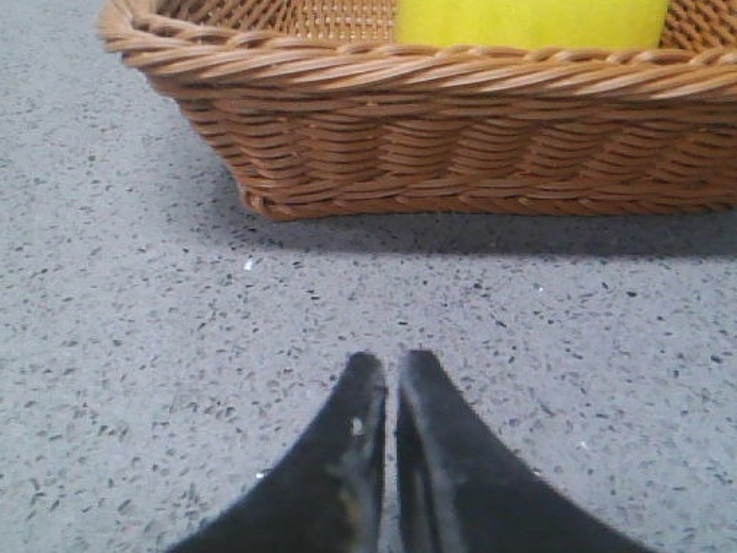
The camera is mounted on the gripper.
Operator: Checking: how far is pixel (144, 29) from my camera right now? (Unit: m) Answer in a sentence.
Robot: From the lens, pixel (144, 29) is about 0.181 m away.
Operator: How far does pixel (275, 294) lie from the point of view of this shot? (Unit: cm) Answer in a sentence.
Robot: The camera sees pixel (275, 294) at a depth of 20.7 cm.
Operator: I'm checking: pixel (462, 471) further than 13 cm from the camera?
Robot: no
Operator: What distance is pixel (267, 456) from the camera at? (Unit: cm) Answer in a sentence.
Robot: From the lens, pixel (267, 456) is about 16.3 cm away.
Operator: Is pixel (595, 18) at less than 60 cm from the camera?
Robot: yes
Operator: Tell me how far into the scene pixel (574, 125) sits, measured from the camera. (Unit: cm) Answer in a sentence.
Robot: Measured from the camera, pixel (574, 125) is 19.1 cm away.
